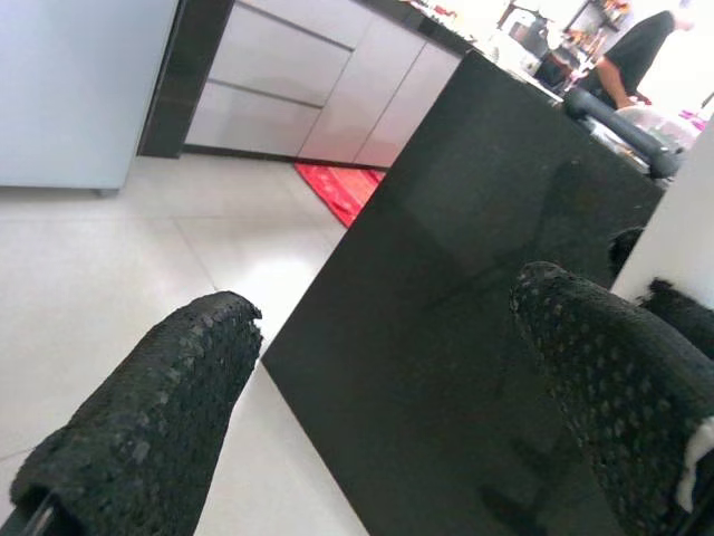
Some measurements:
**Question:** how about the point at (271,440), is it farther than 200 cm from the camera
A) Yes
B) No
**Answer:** B

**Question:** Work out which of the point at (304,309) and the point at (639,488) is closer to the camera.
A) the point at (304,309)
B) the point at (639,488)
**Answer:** B

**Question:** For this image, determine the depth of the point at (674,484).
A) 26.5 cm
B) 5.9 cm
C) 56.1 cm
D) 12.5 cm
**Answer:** B

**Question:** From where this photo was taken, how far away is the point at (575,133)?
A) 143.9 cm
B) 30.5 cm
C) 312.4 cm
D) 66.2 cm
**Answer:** D

